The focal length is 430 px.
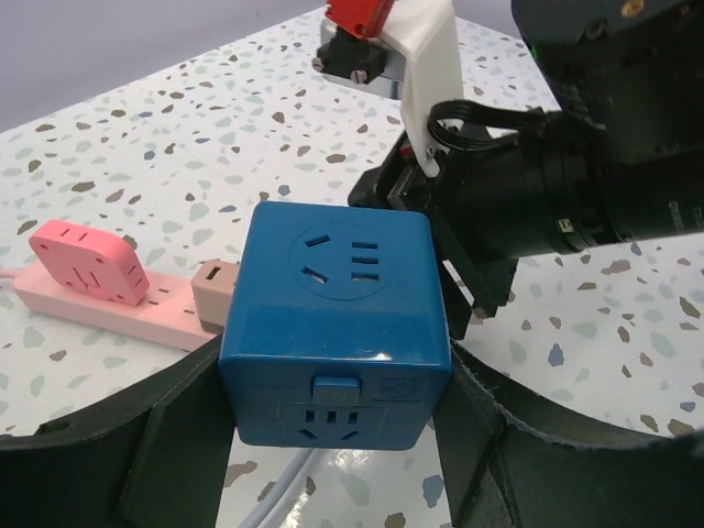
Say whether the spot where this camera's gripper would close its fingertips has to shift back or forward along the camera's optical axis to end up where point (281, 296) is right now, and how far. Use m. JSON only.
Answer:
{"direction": "back", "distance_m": 0.036}

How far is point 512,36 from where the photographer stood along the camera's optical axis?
651 millimetres

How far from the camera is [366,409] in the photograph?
0.384ft

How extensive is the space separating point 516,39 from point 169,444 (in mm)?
732

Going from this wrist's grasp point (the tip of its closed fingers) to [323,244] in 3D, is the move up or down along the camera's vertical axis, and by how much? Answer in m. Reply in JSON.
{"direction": "up", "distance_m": 0.031}

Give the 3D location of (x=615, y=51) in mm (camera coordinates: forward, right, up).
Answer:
(98, 59, 50)

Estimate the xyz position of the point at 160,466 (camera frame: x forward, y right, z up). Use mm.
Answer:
(81, -38, -38)

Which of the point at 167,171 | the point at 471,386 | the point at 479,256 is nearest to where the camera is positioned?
the point at 471,386

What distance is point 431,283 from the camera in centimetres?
12.0

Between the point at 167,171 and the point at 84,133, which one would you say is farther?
the point at 84,133

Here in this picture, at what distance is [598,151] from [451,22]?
0.078m

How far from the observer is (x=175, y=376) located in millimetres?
99

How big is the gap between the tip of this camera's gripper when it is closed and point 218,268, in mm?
144

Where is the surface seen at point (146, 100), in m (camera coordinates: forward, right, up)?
(0.516, -0.258, 0.203)

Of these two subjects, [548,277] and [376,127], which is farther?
[376,127]

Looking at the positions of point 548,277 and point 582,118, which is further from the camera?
point 548,277

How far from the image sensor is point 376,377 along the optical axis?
0.106m

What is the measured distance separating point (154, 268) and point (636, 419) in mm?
378

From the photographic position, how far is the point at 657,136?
0.384 feet

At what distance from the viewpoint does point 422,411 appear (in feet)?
0.388

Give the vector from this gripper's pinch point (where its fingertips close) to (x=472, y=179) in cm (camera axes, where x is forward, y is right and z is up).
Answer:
(4.1, 5.8, 6.3)

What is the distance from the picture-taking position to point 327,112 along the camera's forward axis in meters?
0.508

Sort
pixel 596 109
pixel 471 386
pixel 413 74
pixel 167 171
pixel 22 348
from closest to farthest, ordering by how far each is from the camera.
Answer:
1. pixel 471 386
2. pixel 596 109
3. pixel 413 74
4. pixel 22 348
5. pixel 167 171

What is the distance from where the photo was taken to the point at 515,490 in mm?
66

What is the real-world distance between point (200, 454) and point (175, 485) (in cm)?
1.4

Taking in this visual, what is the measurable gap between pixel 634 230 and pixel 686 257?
11.24 inches
